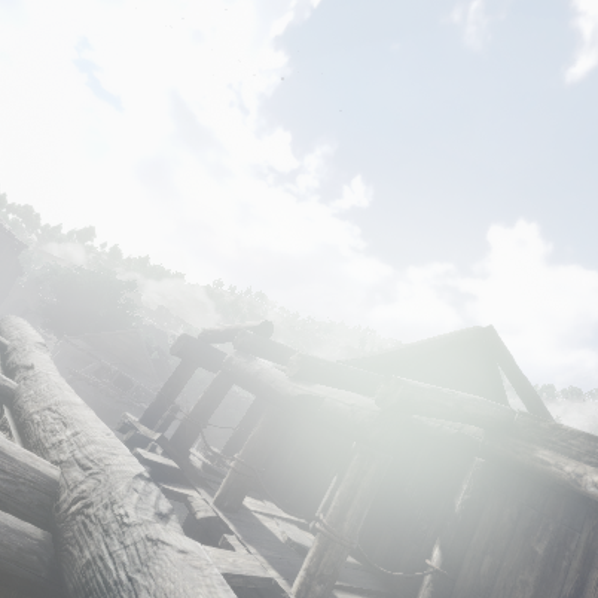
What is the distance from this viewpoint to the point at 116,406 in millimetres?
40750

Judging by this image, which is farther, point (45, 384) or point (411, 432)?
point (411, 432)

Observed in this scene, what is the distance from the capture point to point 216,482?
884 cm

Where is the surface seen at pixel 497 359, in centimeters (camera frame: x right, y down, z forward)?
(569, 171, 1367)

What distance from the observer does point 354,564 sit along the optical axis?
24.5ft

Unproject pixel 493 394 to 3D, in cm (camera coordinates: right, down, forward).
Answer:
(596, 292, 1472)

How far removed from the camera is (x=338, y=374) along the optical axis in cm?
820

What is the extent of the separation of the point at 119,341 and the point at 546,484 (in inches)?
1696

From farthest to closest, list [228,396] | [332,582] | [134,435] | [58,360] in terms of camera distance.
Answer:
[228,396] > [58,360] > [134,435] > [332,582]

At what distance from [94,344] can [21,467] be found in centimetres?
4524

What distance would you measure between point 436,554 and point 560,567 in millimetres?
1607

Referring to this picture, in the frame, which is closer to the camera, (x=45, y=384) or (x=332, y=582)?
(x=45, y=384)

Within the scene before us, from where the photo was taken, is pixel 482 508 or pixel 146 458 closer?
pixel 482 508

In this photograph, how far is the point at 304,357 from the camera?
7848 millimetres

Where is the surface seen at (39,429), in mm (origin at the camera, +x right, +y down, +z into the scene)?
(-1880, 940, 3579)

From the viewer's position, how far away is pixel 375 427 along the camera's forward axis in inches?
234

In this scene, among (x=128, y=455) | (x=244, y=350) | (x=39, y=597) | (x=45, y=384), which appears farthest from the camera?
(x=244, y=350)

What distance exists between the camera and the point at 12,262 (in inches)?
1949

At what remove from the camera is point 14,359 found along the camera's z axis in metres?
5.72

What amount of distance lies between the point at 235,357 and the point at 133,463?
21.5 feet

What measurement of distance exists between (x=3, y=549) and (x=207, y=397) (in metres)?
7.17

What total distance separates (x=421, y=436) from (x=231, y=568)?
3.83 metres

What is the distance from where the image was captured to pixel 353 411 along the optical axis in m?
6.26
